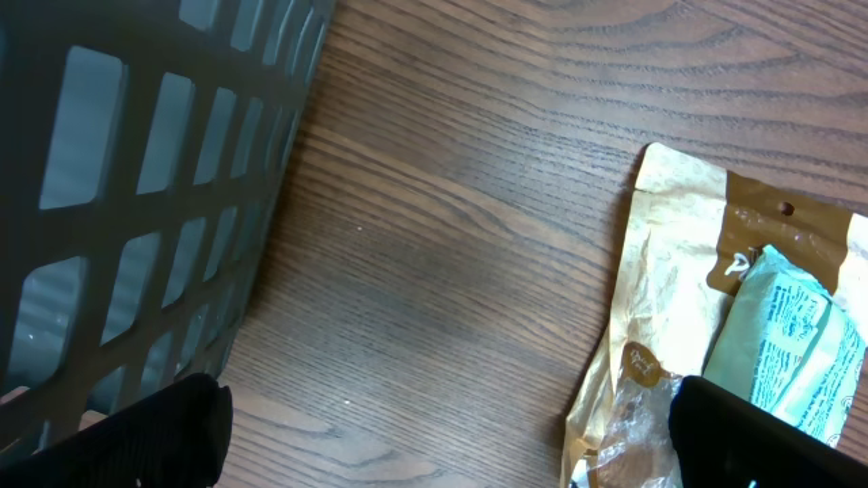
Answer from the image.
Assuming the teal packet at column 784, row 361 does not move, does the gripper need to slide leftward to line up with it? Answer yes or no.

No

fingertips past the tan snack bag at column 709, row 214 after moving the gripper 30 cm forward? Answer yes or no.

Yes

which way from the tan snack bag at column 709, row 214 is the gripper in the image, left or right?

Left

